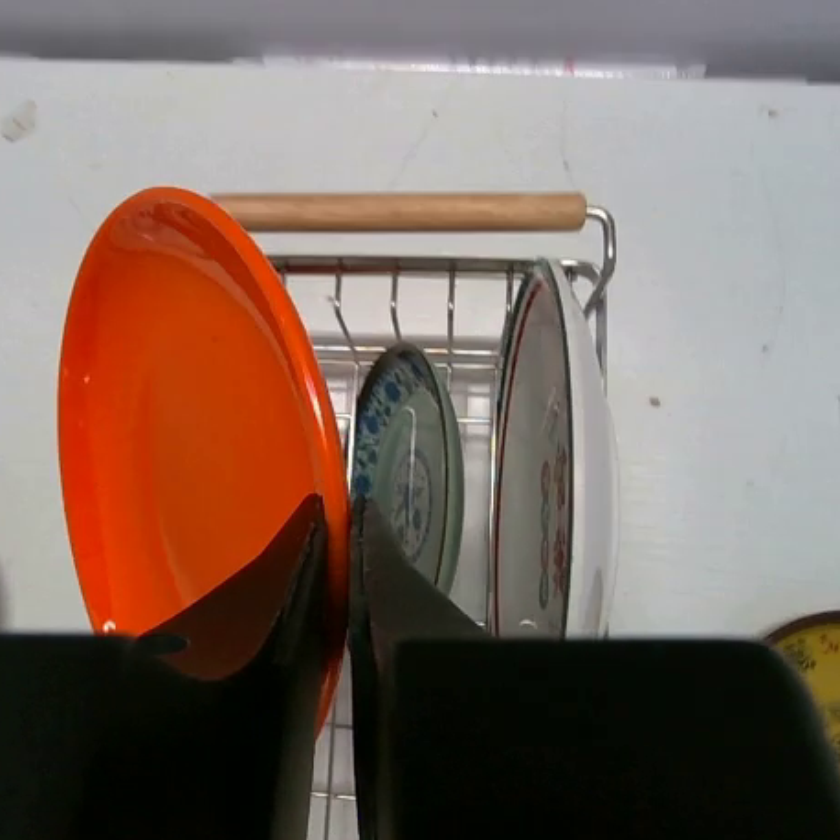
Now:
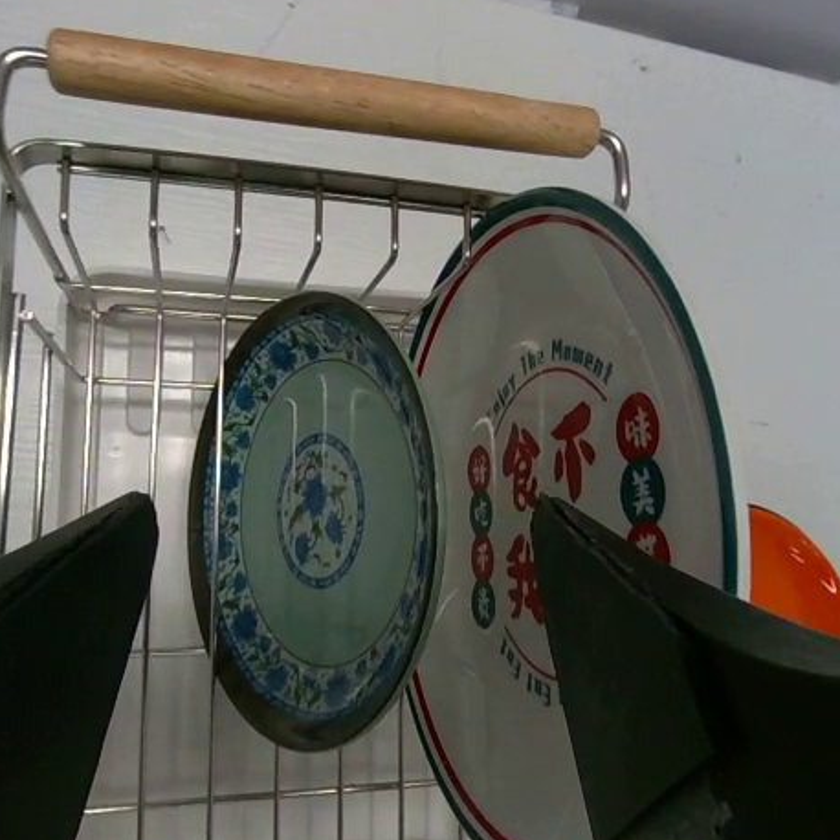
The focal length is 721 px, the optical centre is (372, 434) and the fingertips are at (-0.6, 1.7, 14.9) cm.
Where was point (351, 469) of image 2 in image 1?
[426, 475]
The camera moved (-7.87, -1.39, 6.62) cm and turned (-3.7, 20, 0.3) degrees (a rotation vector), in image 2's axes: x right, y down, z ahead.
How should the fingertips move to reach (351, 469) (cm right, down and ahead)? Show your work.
In image 1: (426, 475)
Lens distortion: small
Corrected for the turn = (426, 475) rotated by (3.7, -20, -0.3) degrees = (169, 429)
Shift in x = 169 - 351 = -182 px
Pixels from centre = 169 - 372 = -203 px
Depth = (focal length · move right - pixels from centre · move ahead) / shift = (721 · (-7.87) - (-203) · 6.62) / (-182) = (-5674.27 - (-1343.86)) / (-182) = -4330.41 / (-182) = 23.8 cm
Right of the camera = (x - centre x) · depth / focal length = (351 - 372) · 23.8 / 721 = -0.7 cm
Down from the camera = (y - centre y) · depth / focal length = (469 - 434) · 23.8 / 721 = 1.2 cm
From the fingertips = (right, down, depth) - fingertips = (-0.7, 1.2, 23.8) - (-0.6, 1.7, 14.9) = (-0.1, -0.5, 8.9) cm
Between the fingers? no
